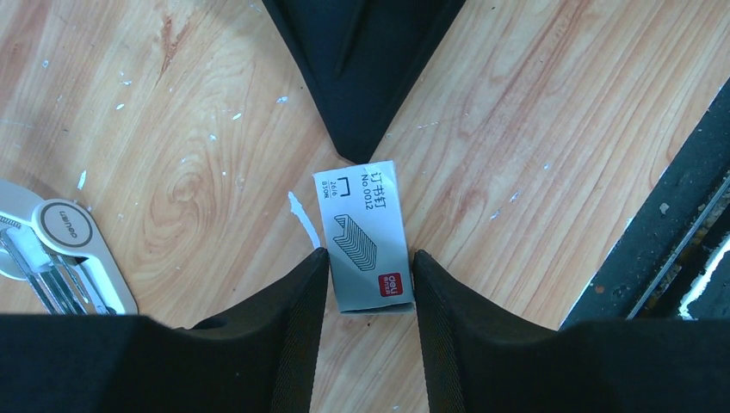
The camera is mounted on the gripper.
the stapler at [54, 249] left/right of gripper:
Left
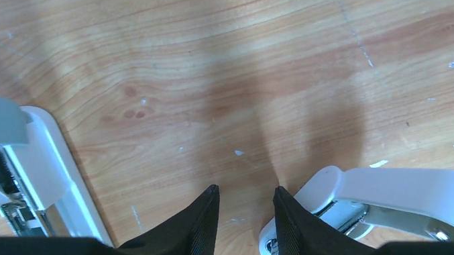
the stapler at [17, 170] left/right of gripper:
Left
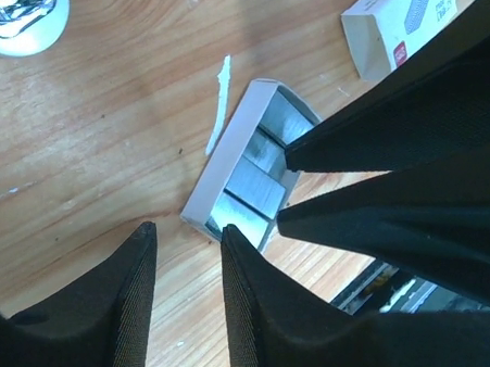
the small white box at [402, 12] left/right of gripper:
Right
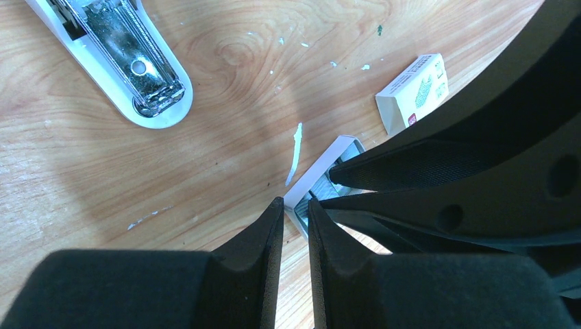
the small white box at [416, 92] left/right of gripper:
Right
